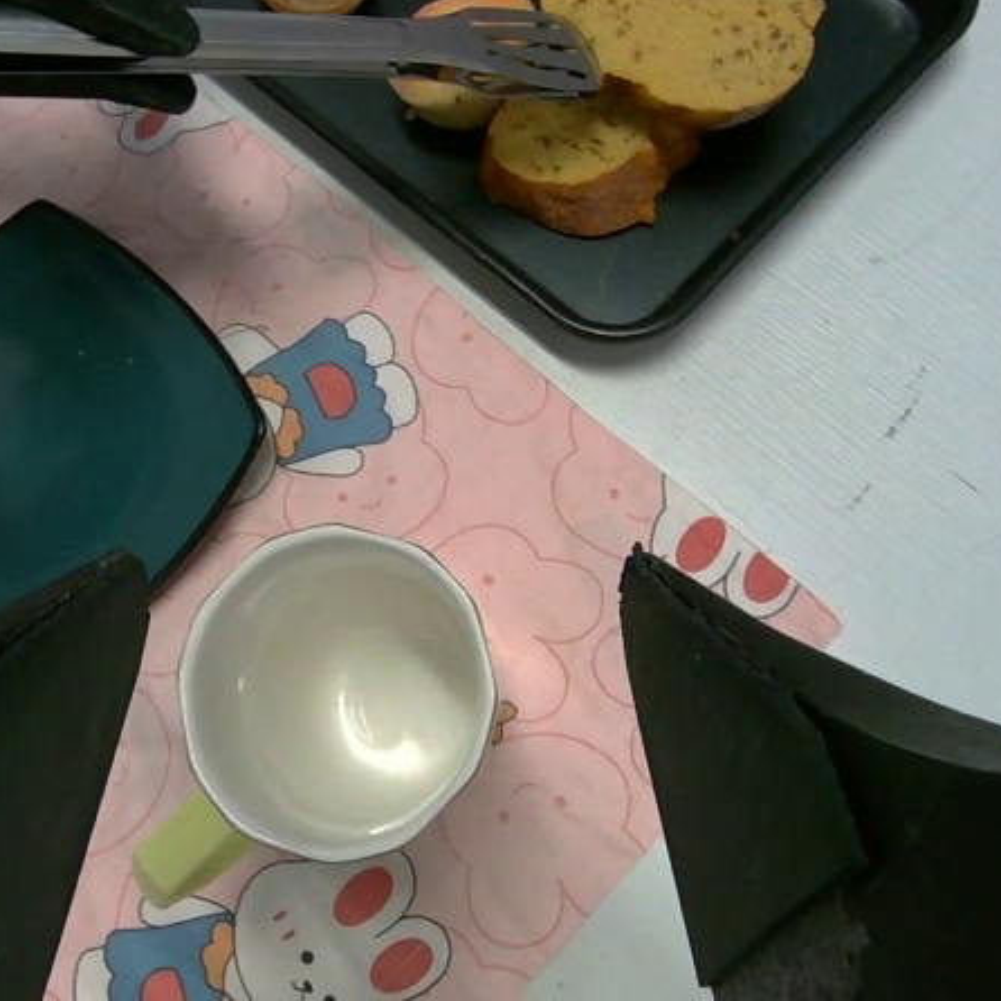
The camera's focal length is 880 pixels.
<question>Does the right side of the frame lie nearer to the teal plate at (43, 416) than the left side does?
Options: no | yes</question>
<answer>no</answer>
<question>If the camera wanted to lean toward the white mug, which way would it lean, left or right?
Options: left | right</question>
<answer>left</answer>
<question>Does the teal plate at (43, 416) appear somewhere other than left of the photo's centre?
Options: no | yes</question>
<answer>no</answer>
